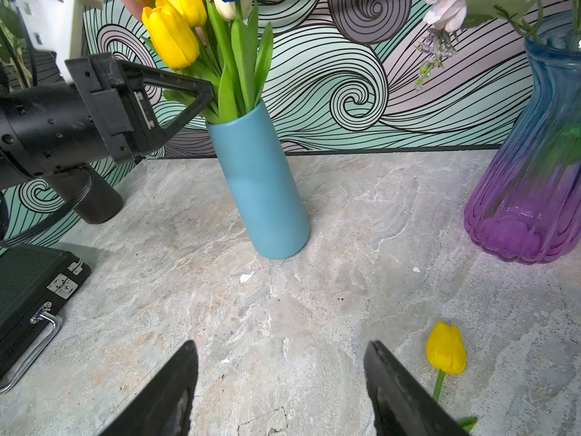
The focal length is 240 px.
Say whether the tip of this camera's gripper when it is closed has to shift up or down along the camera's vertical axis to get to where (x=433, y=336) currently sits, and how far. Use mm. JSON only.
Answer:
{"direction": "down", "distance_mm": 68}

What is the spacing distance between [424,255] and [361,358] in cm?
16.3

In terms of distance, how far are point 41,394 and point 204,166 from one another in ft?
1.667

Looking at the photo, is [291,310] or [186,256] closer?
[291,310]

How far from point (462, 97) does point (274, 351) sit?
509mm

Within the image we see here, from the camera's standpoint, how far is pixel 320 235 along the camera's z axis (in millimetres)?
420

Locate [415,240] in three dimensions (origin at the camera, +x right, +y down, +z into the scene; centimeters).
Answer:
(18.5, 3.1, 37.5)

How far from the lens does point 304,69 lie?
495mm

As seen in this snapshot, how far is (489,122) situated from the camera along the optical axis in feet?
1.544

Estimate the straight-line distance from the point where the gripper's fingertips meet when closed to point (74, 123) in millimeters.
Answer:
201

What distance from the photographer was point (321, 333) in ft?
1.036

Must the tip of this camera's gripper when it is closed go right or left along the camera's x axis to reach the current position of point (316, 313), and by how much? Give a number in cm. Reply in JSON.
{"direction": "right", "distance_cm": 3.9}

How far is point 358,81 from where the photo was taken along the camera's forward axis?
1.591 feet

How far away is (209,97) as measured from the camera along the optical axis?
0.763 feet

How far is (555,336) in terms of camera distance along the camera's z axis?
26.7 centimetres

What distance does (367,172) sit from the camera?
49.5 centimetres

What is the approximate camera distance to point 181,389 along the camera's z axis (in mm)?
79

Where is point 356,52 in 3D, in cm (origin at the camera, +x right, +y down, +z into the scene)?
(12.0, -28.3, 45.3)

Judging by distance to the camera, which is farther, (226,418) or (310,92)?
(310,92)

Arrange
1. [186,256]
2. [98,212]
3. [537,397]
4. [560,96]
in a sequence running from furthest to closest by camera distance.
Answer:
[98,212] > [186,256] > [537,397] > [560,96]

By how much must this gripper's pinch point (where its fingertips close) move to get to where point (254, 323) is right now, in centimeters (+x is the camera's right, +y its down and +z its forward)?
(-4.7, 8.8, 24.7)

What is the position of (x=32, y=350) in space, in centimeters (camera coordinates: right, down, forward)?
(-43.4, 20.7, 38.8)

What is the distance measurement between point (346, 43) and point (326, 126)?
157 millimetres

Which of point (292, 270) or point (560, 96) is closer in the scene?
point (560, 96)

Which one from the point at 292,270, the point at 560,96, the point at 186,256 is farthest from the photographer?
the point at 186,256

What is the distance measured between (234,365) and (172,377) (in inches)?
10.84

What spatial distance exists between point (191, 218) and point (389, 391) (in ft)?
1.697
